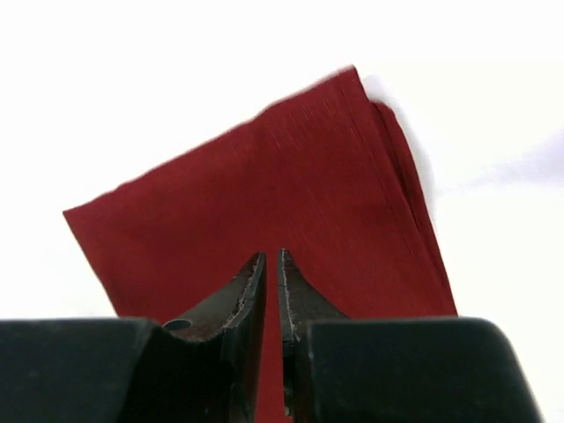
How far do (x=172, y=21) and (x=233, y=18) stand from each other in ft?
0.15

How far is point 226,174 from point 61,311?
0.787ft

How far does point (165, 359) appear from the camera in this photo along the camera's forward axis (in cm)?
3.2

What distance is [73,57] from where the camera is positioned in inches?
10.25

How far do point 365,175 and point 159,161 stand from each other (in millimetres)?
151

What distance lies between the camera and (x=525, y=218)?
7.59 inches

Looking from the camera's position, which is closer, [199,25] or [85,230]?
[199,25]

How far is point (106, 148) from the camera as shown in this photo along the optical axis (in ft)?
0.89

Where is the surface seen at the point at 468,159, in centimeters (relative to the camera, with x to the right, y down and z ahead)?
(10.4, -3.0, 19.4)

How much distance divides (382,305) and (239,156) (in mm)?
138

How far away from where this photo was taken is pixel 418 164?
0.20m

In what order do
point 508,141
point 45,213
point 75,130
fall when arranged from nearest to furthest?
1. point 508,141
2. point 75,130
3. point 45,213

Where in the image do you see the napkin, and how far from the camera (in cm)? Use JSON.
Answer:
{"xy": [264, 203], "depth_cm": 23.8}

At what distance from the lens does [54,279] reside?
0.33 meters

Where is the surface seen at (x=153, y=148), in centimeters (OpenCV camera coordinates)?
(-9.7, -4.9, 25.8)

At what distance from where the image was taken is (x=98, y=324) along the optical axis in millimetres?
34

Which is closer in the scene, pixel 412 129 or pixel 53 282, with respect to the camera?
pixel 412 129

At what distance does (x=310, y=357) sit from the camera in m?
0.03
